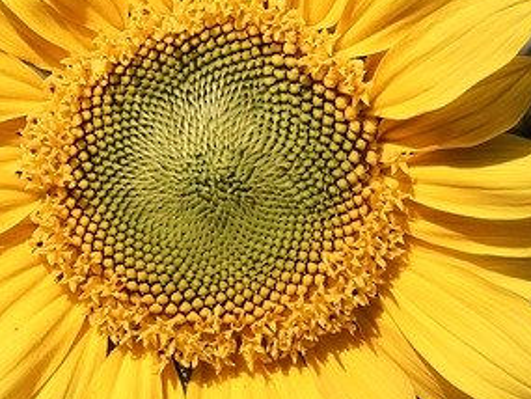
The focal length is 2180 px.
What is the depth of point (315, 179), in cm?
59.2
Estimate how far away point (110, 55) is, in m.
0.586
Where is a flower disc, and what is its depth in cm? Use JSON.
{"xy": [213, 185], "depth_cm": 59.8}
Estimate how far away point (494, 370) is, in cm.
54.3
